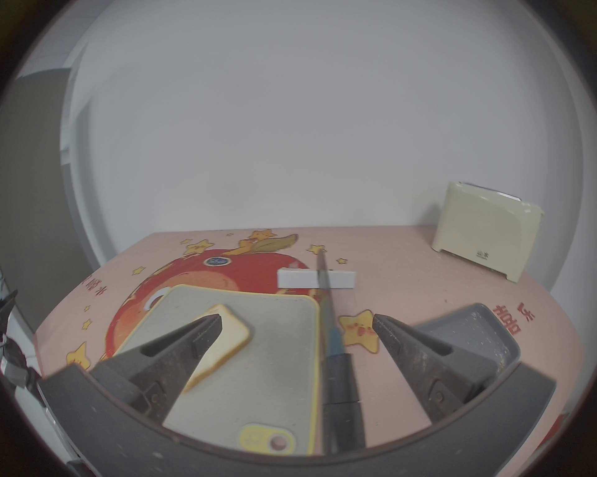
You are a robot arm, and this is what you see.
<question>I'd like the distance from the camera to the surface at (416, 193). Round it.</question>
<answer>~40 cm</answer>
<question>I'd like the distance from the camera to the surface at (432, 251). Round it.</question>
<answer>~30 cm</answer>
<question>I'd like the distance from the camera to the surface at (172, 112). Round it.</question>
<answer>~33 cm</answer>
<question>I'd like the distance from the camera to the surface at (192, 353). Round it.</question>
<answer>~6 cm</answer>
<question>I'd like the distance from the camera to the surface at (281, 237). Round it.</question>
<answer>~41 cm</answer>
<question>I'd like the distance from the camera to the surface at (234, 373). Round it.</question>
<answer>~12 cm</answer>
